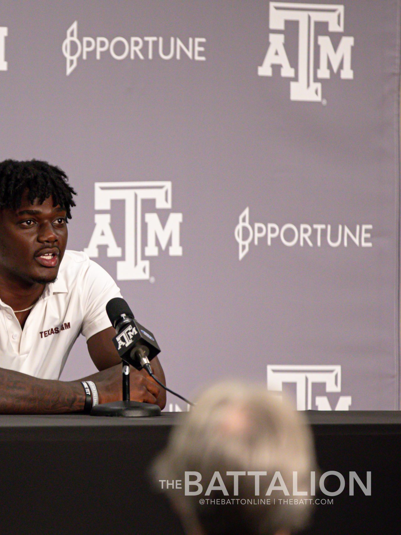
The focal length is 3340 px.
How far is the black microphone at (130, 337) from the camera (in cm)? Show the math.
Opposite edges: (106, 304), (151, 359)
Real span parallel to the image plane ≈ 14.7 cm
Span in pixels = √((151 − 106)² + (359 − 304)²) = 71 px
Distance = focal length × real span / span in pixels = 3340 × 14.7 / 71 = 691.5 cm
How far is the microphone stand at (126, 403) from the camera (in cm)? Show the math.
Opposite edges: (90, 412), (160, 411)
Real span parallel to the image plane ≈ 14.4 cm
Span in pixels = √((160 − 90)² + (412 − 411)²) = 70 px
Distance = focal length × real span / span in pixels = 3340 × 14.4 / 70 = 687.1 cm
